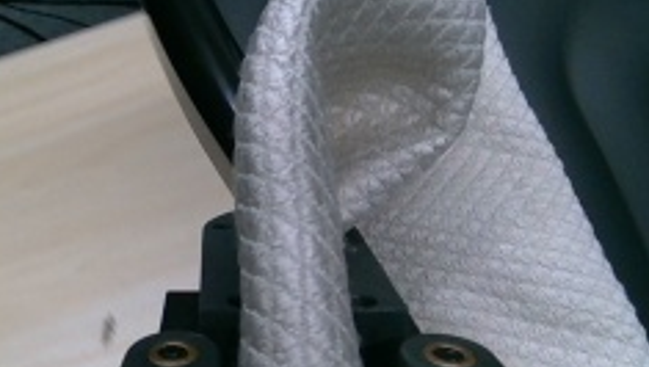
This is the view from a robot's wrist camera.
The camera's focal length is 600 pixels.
greater camera distance (the point at 305,208, the point at 73,205): The point at 73,205
the point at 144,139 range from camera: 0.35 meters
the point at 84,155 distance to camera: 0.34 meters
distance from the point at 186,128 to the point at 98,169: 0.06 meters
the point at 186,128 depth value: 0.35 meters
